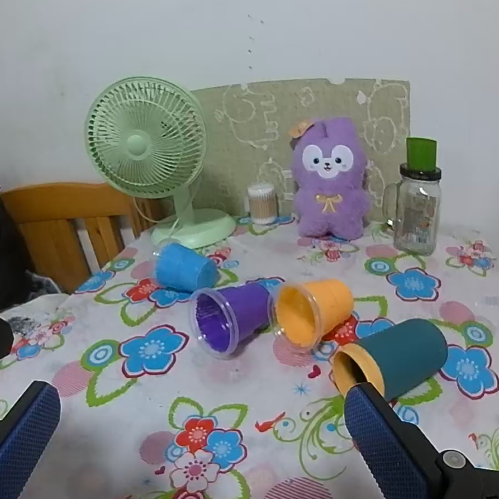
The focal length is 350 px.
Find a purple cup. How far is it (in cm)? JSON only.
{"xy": [232, 318], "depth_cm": 34.7}
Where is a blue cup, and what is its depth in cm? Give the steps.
Pixel: (183, 267)
Edges: (155, 263), (218, 275)
Size in the image = sqrt((218 - 155)**2 + (275 - 263)**2) = 64 px
Physical size ~ 9.1 cm
Distance = focal length * physical size / size in the image = 350 * 9.1 / 64 = 49.8 cm
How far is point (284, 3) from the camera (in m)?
0.462
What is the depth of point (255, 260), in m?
0.558
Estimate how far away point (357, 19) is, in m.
0.429
